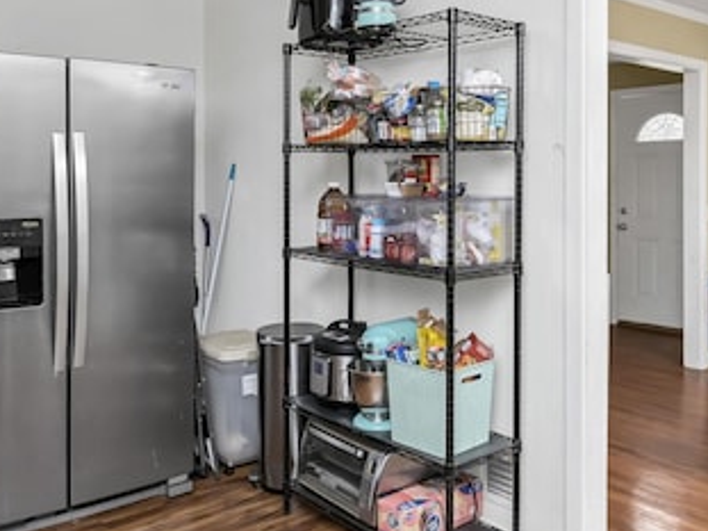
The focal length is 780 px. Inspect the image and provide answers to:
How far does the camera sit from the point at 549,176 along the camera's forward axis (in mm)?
2648

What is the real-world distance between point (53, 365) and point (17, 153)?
2.77 feet

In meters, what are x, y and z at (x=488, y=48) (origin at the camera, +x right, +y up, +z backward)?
(0.50, 0.81, -2.82)

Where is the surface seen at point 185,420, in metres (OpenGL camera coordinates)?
(-0.75, -0.68, -3.51)

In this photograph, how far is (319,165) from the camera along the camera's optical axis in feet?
12.0

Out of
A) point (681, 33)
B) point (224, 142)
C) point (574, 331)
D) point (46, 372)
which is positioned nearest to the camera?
point (574, 331)

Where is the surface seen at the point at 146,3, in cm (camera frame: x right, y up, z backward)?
(-114, 145, -421)

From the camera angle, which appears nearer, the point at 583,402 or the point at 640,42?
the point at 583,402

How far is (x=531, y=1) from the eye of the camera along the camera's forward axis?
265cm

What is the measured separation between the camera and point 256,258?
4110 mm

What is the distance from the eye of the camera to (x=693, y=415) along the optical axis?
15.0 ft

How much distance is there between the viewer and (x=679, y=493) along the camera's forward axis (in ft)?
11.5

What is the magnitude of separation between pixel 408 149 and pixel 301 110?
851 millimetres

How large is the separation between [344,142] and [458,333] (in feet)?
2.85

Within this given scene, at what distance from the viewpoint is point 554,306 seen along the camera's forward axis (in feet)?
8.76

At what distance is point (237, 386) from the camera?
3.69 m

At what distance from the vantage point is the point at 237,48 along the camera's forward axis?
415 centimetres

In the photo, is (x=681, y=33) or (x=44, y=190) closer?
(x=44, y=190)

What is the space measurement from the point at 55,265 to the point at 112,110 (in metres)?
0.67

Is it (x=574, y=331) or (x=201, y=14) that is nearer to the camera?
(x=574, y=331)

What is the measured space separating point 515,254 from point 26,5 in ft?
9.06

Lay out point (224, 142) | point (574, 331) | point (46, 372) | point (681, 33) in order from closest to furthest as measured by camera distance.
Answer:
point (574, 331), point (46, 372), point (224, 142), point (681, 33)

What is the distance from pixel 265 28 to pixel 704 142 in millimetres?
3427
